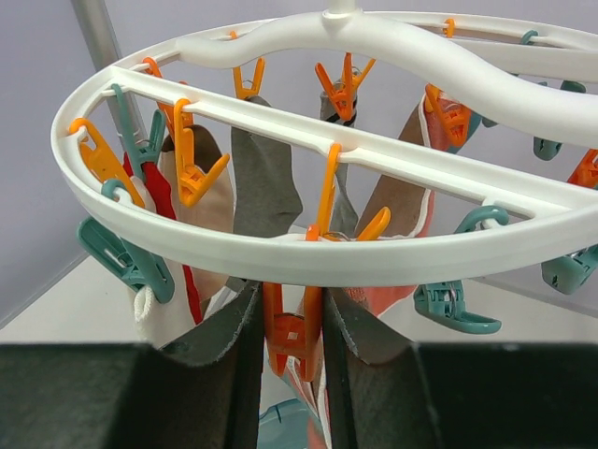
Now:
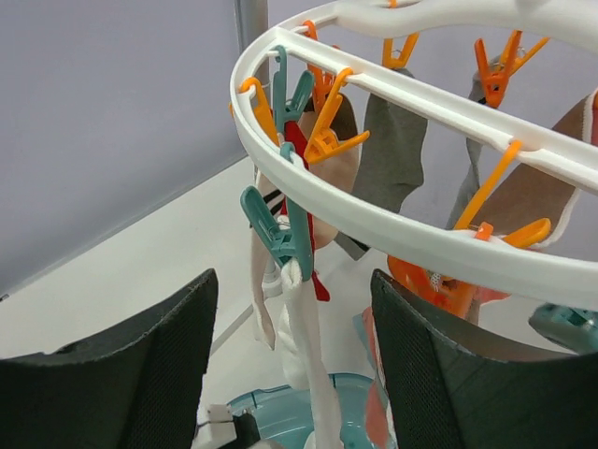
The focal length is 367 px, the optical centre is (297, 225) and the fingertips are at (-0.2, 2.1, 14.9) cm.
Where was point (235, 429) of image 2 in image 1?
out of view
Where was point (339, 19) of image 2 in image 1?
[182, 54]
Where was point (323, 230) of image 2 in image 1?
[210, 276]
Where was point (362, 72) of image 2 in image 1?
[199, 101]
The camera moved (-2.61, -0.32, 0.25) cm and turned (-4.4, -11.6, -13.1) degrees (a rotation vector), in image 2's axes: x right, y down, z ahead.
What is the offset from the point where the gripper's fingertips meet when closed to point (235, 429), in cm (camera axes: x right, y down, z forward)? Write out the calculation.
Same point in image 1: out of view, so can't triangulate
Depth by eye ≈ 16.6 cm
Right of the camera ≈ -2.8 cm
Down from the camera ≈ 9.4 cm
From the fingertips = (right, down, depth) - fingertips = (-2.8, 9.4, 16.6) - (-0.2, 2.1, 14.9) = (-2.6, 7.3, 1.7) cm
Would the fingertips close on that exact spot? no
